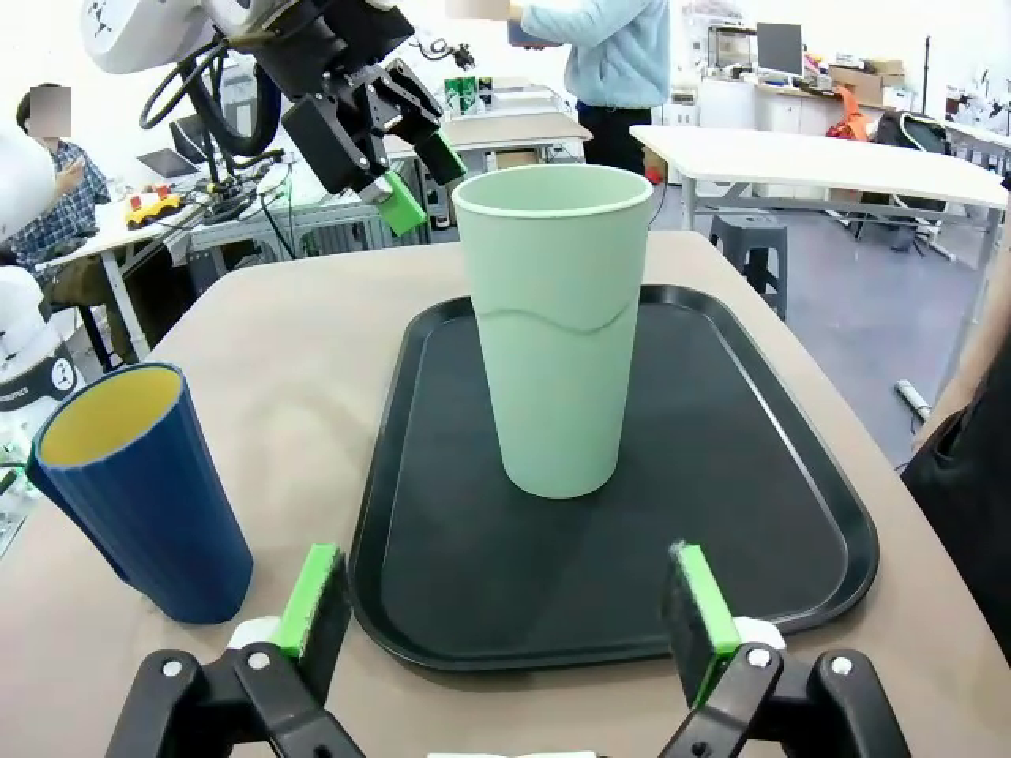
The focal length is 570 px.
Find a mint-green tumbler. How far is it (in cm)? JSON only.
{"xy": [558, 340], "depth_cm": 24.7}
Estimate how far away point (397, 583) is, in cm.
26.2
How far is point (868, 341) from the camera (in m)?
2.103
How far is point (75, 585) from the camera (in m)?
0.260
